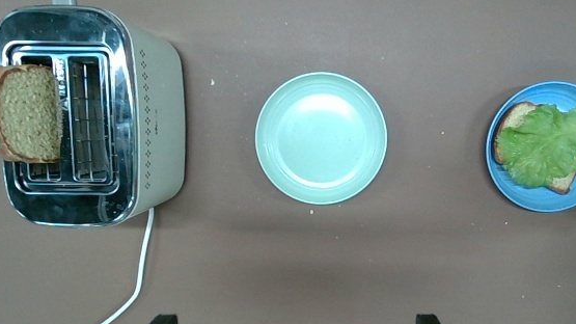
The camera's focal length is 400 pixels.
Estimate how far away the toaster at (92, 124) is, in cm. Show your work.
Real size ≈ 24.4 cm
Edge pixels: (84, 6), (100, 225)
Size in the image = √((100 - 84)² + (225 - 6)²) = 220 px
Distance = focal length · real size / size in the image = 400 · 24.4 / 220 = 44.4 cm
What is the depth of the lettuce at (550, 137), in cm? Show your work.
Real size ≈ 10.8 cm
Edge pixels: (532, 110), (572, 171)
Size in the image = √((572 - 532)² + (171 - 110)²) = 73 px
Distance = focal length · real size / size in the image = 400 · 10.8 / 73 = 59.2 cm
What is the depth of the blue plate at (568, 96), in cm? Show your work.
Real size ≈ 19.7 cm
Edge pixels: (551, 82), (551, 211)
Size in the image = 211 - 82 = 129 px
Distance = focal length · real size / size in the image = 400 · 19.7 / 129 = 61.1 cm
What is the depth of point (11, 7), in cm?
60.9
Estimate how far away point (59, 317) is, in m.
0.666
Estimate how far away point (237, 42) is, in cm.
61.3
